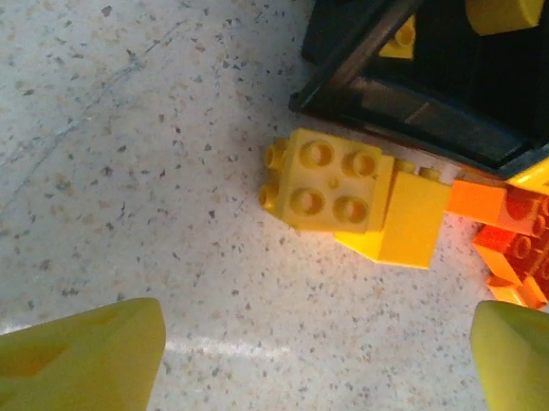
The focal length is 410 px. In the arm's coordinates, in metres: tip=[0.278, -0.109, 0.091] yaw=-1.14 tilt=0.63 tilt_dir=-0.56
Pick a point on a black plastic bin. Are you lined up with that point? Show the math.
Black plastic bin: pixel (497, 101)
Where the gripper would land if lowered straight down: (210, 231)
Error right in the picture ~ 0.136 m
Error up in the picture ~ 0.052 m
Picture right, in the arm's axes = (cos(yaw), sin(yaw)) = (cos(-1.14), sin(-1.14)) = (0.418, -0.909)
Picture up, in the arm's axes = (-sin(yaw), cos(yaw)) = (0.909, 0.418)
Move = error right * picture right + error up * picture up = 0.136 * (0.418, -0.909) + 0.052 * (0.909, 0.418) = (0.104, -0.102) m
Target = tip + move = (0.278, -0.109) + (0.104, -0.102) = (0.382, -0.211) m
Distance to move = sqrt(0.104**2 + (-0.102)**2) = 0.146 m
Lined up (within 0.02 m)? 0.146 >= 0.02, so no
